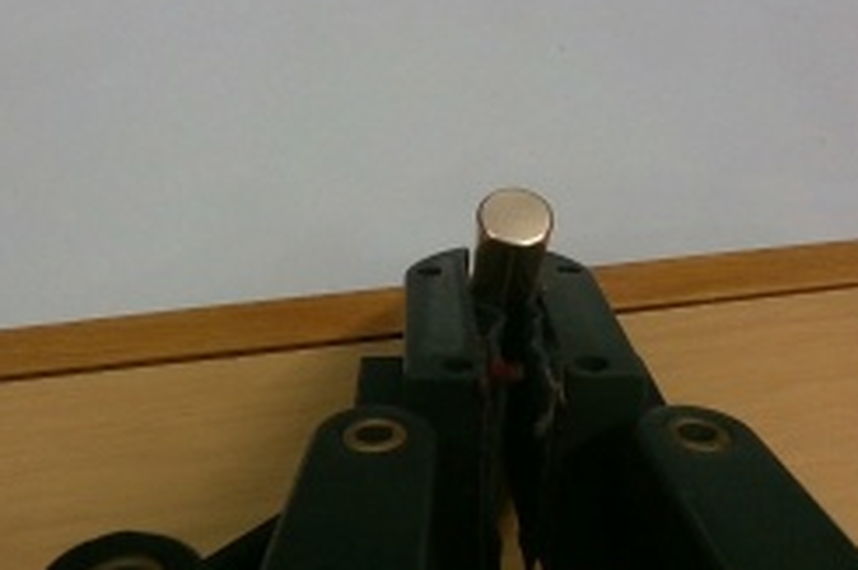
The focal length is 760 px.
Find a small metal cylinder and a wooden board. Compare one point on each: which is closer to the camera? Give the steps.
Small metal cylinder: pixel (516, 215), depth ≈ 8.6 cm
Wooden board: pixel (61, 435), depth ≈ 10.8 cm
Compare the depths: 8.6 < 10.8
Closer: small metal cylinder
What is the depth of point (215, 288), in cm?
14.7
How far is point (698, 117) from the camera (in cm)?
17.6
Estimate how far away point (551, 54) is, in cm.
18.8
